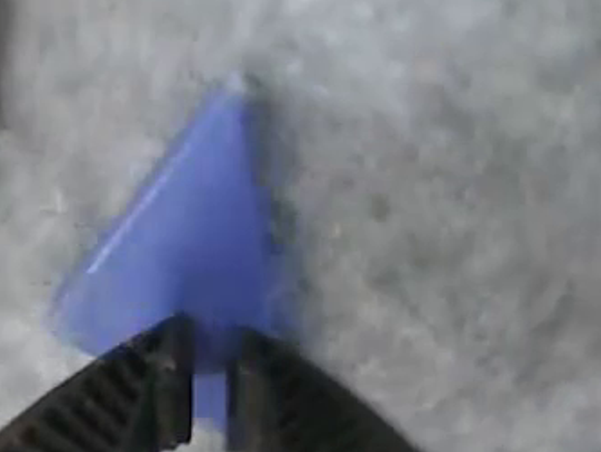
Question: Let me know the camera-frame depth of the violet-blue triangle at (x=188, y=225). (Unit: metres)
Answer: Approximately 0.115 m.

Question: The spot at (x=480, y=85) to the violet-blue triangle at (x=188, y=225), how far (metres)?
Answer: It comes to 0.044 m.

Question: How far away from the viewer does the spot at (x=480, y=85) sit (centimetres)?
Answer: It's roughly 11.0 cm from the lens.

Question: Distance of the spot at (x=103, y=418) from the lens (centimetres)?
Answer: Roughly 9.9 cm.

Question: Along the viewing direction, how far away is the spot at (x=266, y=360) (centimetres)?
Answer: Depth: 11.5 cm.

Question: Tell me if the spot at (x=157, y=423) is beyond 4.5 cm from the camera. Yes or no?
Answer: Yes.

